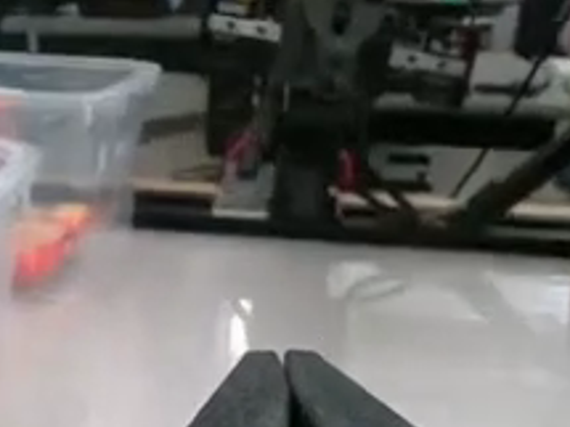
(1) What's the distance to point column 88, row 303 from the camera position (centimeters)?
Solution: 58.5cm
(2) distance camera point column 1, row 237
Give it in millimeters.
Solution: 366mm
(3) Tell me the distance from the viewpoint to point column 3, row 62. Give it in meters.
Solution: 0.701m
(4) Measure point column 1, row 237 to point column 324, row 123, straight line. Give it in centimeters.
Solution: 41.7cm
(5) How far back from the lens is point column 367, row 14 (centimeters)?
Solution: 55.3cm
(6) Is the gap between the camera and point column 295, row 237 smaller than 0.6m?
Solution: no
